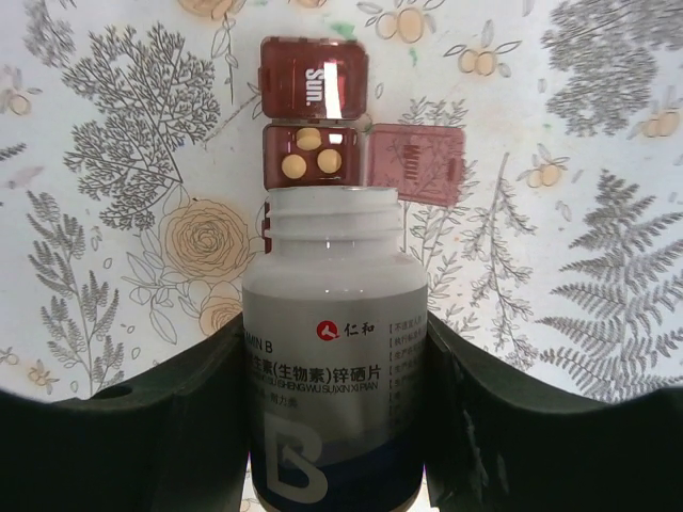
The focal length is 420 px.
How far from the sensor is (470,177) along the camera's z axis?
19.5 centimetres

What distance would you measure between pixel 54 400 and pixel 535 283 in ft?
0.843

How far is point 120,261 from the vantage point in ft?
0.627

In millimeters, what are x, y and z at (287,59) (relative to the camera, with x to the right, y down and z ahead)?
(-20, -73, 150)

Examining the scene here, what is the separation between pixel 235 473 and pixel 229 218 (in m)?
0.114

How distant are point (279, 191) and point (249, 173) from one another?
0.089 metres

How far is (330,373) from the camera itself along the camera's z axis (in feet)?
0.309

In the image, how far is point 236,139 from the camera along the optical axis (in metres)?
0.179

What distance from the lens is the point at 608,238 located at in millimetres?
213

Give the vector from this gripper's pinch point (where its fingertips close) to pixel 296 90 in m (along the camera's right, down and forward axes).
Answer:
(-0.015, -0.082, 0.004)

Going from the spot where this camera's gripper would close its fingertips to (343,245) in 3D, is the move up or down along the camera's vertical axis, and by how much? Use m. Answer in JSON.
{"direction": "up", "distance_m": 0.023}

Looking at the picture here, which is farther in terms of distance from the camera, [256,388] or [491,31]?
[491,31]

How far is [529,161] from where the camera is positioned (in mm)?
196

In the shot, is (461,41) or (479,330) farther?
(479,330)

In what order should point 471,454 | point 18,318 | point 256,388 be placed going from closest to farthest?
1. point 471,454
2. point 256,388
3. point 18,318

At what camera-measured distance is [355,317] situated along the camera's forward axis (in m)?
0.093

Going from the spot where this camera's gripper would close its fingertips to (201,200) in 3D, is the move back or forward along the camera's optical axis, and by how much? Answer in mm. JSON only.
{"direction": "forward", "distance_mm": 37}

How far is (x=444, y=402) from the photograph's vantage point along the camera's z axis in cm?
9.9

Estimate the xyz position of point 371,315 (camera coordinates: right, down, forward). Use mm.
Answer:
(7, 12, 94)

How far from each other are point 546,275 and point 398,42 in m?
0.136

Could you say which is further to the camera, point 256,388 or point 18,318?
point 18,318

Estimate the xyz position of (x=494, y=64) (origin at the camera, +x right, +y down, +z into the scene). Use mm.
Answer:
(66, -85, 180)

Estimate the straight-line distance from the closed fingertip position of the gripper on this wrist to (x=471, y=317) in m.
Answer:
0.099

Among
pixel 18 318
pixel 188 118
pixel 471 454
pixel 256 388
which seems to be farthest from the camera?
pixel 18 318

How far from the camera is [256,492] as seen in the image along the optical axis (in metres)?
0.112

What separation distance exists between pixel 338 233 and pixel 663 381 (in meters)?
0.255

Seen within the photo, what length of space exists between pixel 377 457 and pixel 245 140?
0.137 meters
